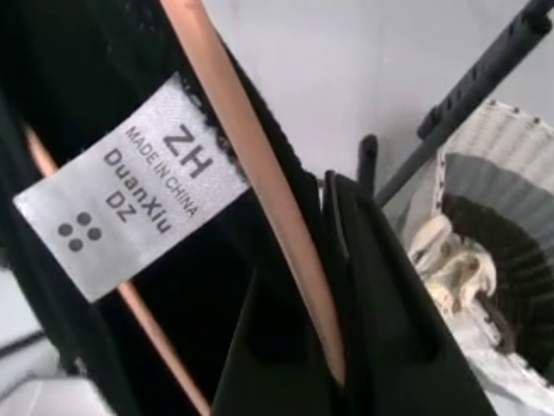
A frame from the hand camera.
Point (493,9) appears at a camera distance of 1.4m.
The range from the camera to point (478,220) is 1.1m.
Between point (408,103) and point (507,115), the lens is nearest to point (507,115).
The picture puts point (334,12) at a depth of 1.3m.
